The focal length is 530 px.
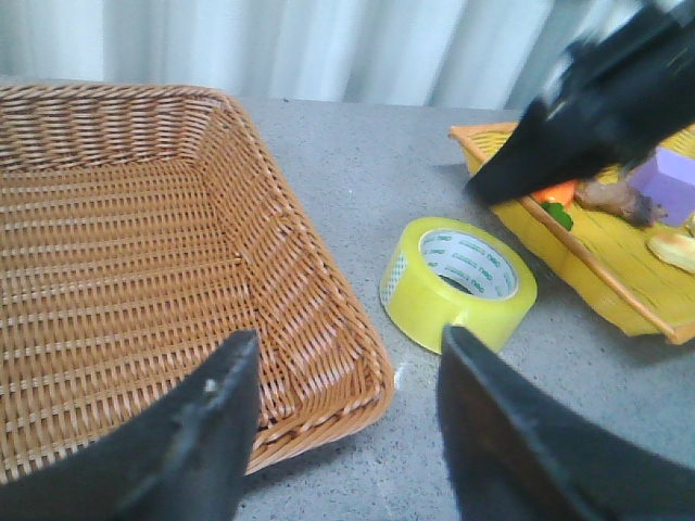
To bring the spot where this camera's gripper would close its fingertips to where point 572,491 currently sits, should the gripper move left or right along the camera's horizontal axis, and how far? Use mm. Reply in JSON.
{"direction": "right", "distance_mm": 24}

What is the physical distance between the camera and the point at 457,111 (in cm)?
73.2

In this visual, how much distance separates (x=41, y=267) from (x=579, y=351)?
1.311 feet

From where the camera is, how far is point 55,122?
16.15 inches

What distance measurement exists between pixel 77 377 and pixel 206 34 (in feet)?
1.39

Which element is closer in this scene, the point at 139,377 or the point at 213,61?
the point at 139,377

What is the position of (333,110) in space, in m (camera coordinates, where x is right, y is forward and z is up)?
(-0.017, 0.642, 0.155)

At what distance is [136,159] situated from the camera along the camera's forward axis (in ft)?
1.46

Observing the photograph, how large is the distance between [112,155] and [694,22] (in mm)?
401

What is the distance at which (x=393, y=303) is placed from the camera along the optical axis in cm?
40.1

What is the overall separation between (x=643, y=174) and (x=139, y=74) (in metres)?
0.58

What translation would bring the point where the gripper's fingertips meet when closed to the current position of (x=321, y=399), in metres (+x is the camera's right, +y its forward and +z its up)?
(-0.014, 0.185, -0.058)

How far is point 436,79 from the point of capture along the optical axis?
72.4 centimetres

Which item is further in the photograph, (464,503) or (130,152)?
(130,152)

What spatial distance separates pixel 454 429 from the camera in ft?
0.33

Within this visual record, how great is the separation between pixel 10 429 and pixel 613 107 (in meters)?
0.34

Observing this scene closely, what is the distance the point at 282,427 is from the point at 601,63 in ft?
0.79

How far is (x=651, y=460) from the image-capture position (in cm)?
6.5

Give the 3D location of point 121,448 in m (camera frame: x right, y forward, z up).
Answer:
(-0.027, 0.064, -0.025)

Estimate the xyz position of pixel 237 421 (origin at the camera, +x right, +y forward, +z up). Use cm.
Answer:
(-1.9, 9.0, -3.1)

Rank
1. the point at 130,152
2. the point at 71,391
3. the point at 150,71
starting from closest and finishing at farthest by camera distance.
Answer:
the point at 71,391
the point at 130,152
the point at 150,71

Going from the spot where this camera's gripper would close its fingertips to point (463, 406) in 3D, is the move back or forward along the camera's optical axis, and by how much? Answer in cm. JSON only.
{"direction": "back", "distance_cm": 2.2}

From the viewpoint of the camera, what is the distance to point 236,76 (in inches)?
25.10

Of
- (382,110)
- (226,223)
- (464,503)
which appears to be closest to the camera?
(464,503)

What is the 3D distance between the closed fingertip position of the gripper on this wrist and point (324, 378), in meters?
0.20

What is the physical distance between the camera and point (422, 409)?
355mm

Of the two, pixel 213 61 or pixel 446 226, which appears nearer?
pixel 446 226
